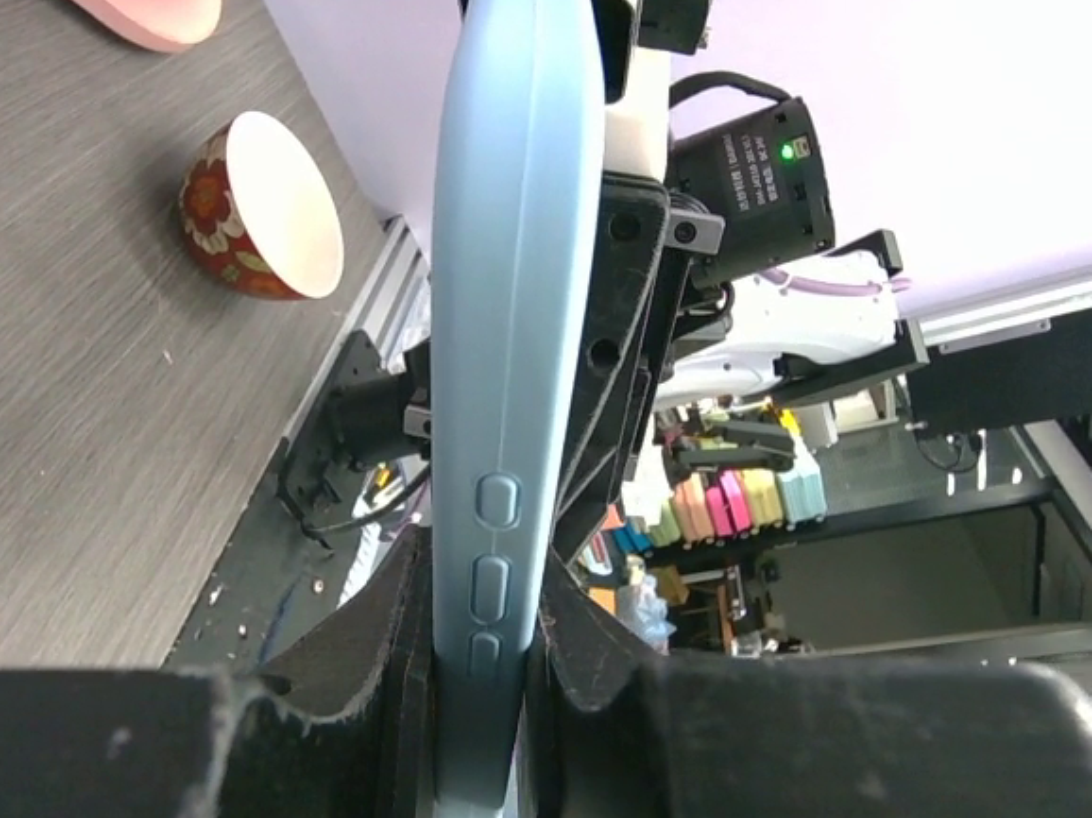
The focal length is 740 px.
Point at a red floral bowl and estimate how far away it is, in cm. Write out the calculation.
Location: (257, 208)
Edge pixels: (261, 114), (261, 297)
Size in pixels = 297 - 114 = 183 px
Actual size ≈ 11.3 cm
Distance from the camera = focal length · actual size / size in pixels = 740 · 11.3 / 183 = 45.7 cm
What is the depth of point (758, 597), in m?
4.443
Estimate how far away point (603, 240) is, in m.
0.190
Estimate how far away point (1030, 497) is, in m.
4.643
